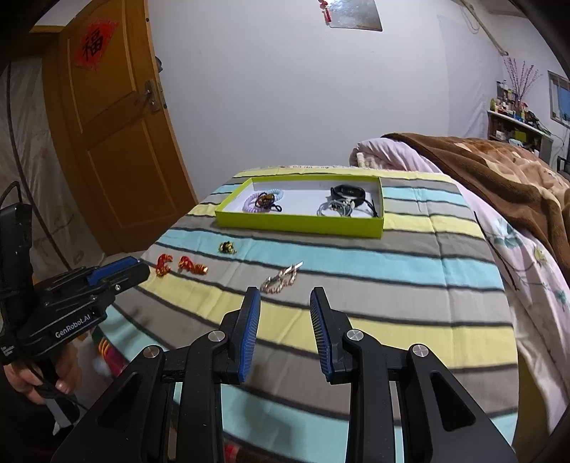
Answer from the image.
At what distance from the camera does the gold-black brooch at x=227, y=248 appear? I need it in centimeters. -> Approximately 32.2 cm.
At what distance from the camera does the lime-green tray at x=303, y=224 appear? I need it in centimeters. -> Approximately 31.9 cm.
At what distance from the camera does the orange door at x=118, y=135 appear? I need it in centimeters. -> Approximately 86.1 cm.
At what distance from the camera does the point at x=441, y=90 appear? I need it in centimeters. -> Approximately 108.6 cm.
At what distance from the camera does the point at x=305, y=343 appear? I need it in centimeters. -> Approximately 19.1 cm.
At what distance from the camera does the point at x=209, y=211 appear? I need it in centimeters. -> Approximately 45.0 cm.
